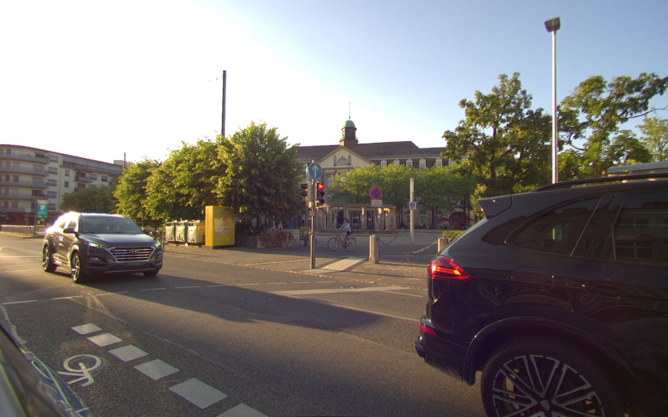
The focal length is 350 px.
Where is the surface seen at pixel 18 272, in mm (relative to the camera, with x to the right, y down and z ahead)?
(-8864, 1812, 9912)

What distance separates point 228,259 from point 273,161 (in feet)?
19.3

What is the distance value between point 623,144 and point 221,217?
80.9ft

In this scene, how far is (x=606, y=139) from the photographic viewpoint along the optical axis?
1956cm

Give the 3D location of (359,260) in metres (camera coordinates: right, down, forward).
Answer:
(1.28, 2.18, 14.55)

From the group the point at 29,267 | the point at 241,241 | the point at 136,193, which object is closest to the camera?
the point at 29,267

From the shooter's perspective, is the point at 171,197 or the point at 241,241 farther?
the point at 171,197

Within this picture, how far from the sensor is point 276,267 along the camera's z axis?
1305 cm

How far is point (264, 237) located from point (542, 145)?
47.7ft

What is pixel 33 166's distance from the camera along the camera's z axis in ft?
259

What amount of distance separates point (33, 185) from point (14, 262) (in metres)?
85.2

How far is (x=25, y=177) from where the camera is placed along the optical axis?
77.6m

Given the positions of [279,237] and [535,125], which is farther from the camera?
[279,237]

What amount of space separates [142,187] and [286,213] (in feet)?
63.2

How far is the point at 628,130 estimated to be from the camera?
2177 centimetres

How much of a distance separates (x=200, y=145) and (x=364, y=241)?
605 inches

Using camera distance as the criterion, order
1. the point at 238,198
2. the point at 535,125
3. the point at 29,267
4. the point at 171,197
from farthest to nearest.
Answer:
the point at 171,197 → the point at 238,198 → the point at 535,125 → the point at 29,267

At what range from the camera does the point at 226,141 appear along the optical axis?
69.9ft

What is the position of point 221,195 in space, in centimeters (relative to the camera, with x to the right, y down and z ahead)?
(-615, -68, 1987)

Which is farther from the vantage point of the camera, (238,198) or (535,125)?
(238,198)

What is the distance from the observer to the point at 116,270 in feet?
27.6

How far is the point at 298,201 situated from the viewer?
20773mm

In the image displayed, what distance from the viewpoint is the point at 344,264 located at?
43.7 feet
